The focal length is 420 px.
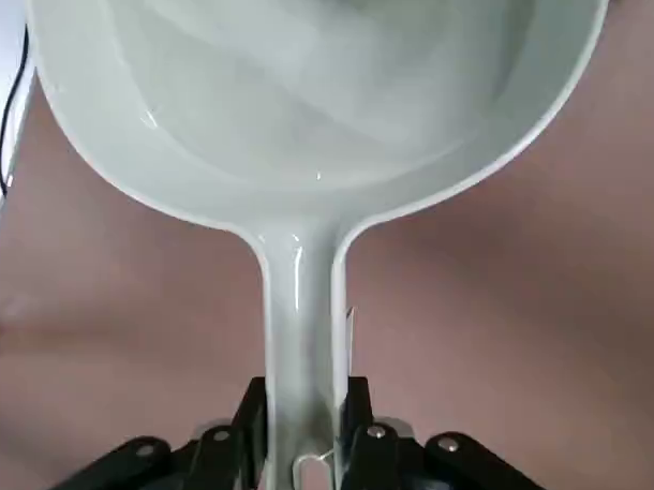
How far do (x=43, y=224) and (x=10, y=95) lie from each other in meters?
0.16

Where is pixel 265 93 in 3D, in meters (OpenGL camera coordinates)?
(-0.030, 0.073, -0.201)

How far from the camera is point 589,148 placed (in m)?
0.42

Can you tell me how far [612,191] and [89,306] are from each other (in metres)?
0.66

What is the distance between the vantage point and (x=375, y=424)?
11.1 cm

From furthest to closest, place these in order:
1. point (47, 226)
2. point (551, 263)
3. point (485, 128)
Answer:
1. point (47, 226)
2. point (551, 263)
3. point (485, 128)

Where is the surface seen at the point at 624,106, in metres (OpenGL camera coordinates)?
(0.295, 0.137, -0.404)

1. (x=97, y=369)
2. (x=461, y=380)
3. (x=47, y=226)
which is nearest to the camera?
(x=461, y=380)

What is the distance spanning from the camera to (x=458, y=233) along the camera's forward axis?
1.516 feet

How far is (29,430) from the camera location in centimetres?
64.8

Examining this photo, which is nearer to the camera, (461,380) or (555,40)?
(555,40)

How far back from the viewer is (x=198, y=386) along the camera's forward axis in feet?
1.88

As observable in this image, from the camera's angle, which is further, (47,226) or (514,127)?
(47,226)

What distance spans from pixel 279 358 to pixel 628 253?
0.45m

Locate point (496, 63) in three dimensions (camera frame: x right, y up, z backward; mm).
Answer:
(74, 78, -178)

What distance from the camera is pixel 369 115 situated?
0.643ft

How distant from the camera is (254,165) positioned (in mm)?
199

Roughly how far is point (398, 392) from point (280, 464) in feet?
1.38

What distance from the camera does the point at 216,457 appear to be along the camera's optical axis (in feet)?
0.33

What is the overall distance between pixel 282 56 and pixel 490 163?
11.3cm

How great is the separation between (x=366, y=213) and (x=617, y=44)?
0.40 metres

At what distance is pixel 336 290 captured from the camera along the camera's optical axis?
5.76 inches

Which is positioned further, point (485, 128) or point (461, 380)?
point (461, 380)
